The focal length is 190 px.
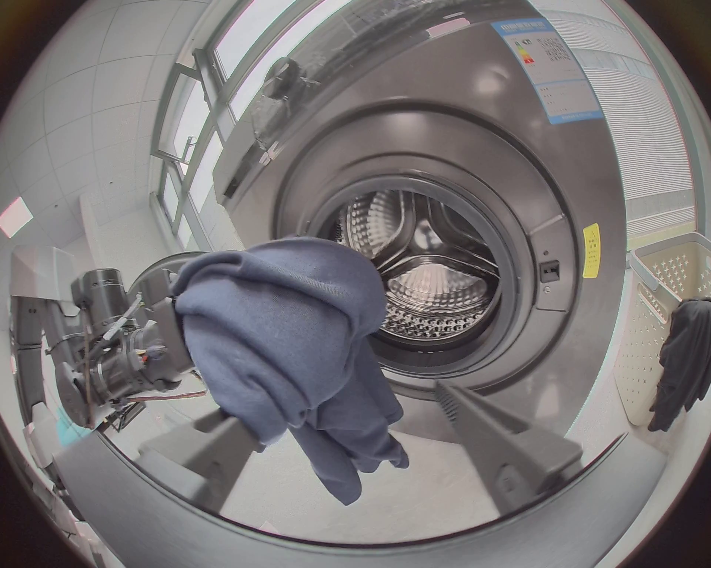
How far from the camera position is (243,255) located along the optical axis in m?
0.100

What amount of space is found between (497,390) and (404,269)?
396 mm

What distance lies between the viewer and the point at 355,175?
21.3cm

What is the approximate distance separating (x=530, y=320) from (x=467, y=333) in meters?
0.132

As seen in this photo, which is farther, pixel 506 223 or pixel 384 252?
pixel 384 252

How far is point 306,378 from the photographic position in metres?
0.080

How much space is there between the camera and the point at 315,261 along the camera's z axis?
12.5 centimetres

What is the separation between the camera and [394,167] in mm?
187

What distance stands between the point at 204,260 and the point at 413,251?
0.499 m

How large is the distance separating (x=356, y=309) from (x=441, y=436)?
0.524 metres

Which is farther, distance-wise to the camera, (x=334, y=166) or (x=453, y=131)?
(x=334, y=166)

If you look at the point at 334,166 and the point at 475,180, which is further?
the point at 334,166

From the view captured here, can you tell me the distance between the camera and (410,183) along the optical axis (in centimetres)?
18.3

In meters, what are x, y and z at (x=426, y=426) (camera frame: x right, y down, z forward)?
(0.176, 0.362, 0.393)

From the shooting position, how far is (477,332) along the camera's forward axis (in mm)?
281

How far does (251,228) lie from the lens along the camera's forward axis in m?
0.354

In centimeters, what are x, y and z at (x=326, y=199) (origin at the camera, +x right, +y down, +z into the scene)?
(-3.9, -11.4, 24.6)

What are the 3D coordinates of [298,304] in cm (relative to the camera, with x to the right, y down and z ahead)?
(-3.1, 1.2, 10.1)

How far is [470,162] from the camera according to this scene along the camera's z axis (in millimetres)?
148

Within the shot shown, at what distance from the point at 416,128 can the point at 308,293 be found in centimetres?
18.8

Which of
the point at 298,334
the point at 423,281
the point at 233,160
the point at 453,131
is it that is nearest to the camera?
the point at 298,334

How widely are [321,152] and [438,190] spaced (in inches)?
5.96

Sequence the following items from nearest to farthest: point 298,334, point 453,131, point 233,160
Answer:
point 298,334, point 453,131, point 233,160
